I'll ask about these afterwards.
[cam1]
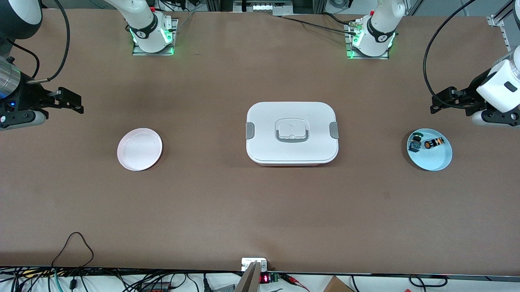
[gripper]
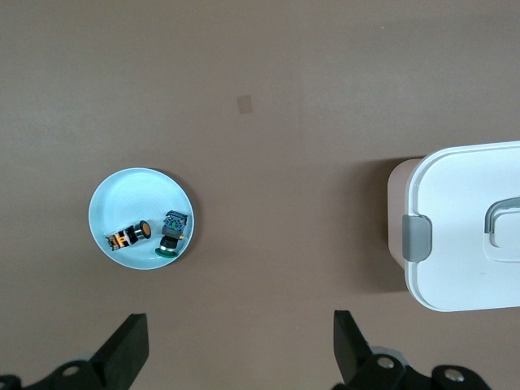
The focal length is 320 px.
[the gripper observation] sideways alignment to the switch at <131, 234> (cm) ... 22.1 to the left
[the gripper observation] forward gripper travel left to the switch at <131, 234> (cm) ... 38.3
